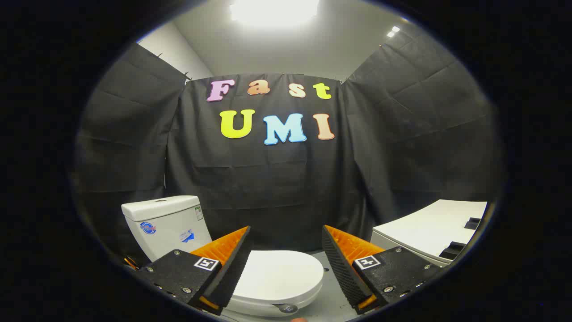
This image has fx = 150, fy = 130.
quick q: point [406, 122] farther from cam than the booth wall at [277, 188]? no
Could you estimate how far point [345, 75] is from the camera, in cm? 203.5 centimeters
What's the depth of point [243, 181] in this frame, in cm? 111.2 centimeters
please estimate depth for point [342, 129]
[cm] 133.2 centimeters
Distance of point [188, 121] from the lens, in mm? 1042 millimeters
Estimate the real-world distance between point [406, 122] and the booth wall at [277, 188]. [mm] 1101 millimeters
